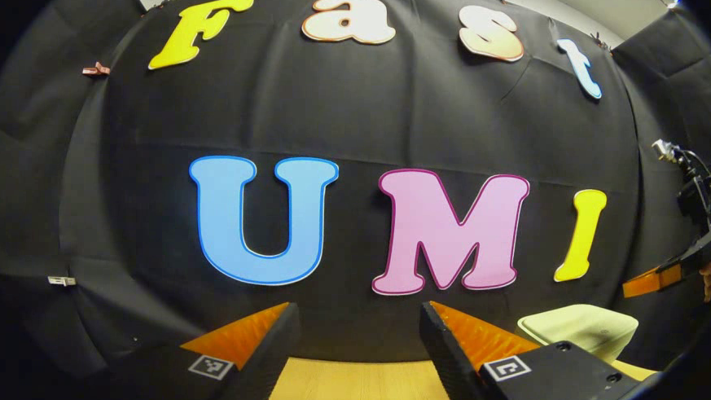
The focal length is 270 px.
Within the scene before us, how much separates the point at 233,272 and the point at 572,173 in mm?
920

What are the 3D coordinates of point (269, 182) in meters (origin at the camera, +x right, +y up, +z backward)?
(-0.171, 0.039, -0.496)

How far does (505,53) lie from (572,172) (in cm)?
44.3

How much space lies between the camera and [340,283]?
0.539m

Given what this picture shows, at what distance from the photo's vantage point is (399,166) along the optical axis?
1.725 feet

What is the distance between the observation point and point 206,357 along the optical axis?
7.1 cm

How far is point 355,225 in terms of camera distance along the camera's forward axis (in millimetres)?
527

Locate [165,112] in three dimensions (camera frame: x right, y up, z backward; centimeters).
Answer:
(-48.1, 24.2, -49.6)

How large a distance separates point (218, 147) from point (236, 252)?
0.850ft

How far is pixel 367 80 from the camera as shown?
542mm

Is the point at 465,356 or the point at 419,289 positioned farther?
the point at 419,289

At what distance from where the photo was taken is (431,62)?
0.555 meters

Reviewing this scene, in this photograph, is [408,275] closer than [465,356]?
No

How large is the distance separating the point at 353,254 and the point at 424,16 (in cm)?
79.0

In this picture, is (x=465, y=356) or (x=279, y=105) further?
(x=279, y=105)

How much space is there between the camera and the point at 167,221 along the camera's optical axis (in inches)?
19.50

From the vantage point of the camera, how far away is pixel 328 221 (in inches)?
20.40

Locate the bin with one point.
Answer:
(581, 328)
